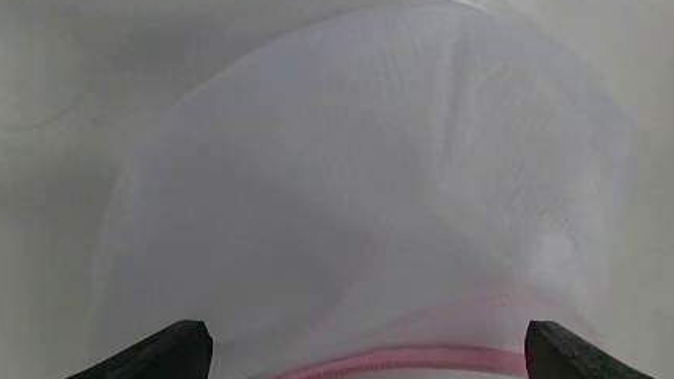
Q: Project the fingertip-to-bag at x=331, y=205 vector onto the approach axis: how long is it? (in metres) A rough figure will do. Tell me briefly.
A: Around 0.06 m forward.
Q: Sighting down the gripper, is the bag at x=331, y=205 within 0.04 m of that line? True or false?
A: true
